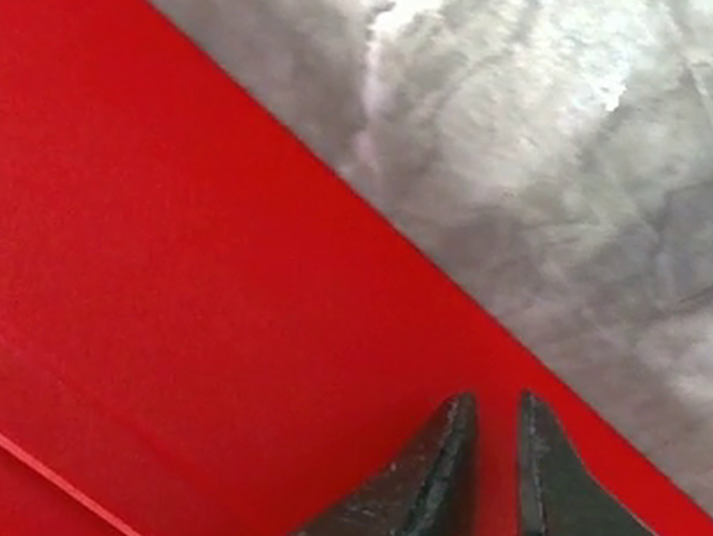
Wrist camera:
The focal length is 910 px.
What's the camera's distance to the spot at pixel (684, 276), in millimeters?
Around 131 mm.
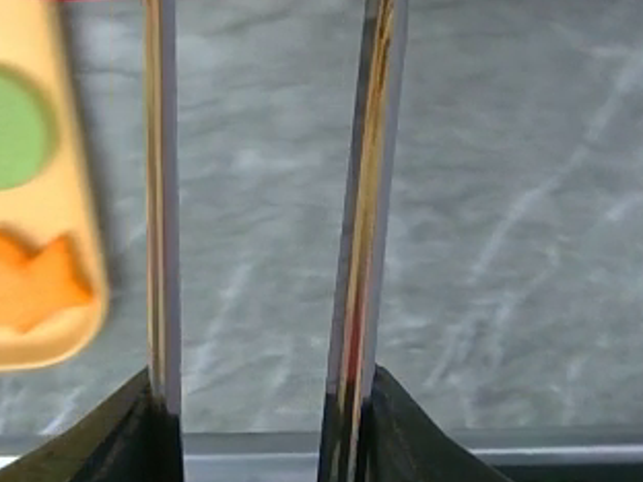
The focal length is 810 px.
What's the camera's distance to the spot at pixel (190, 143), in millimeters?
Around 301 mm.
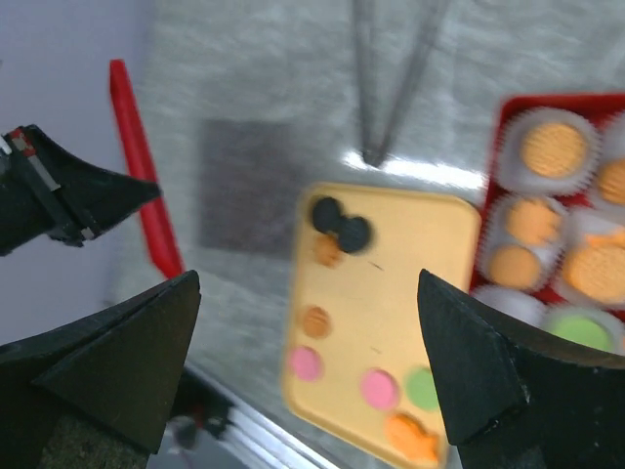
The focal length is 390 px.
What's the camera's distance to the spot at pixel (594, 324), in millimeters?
Around 326 mm.
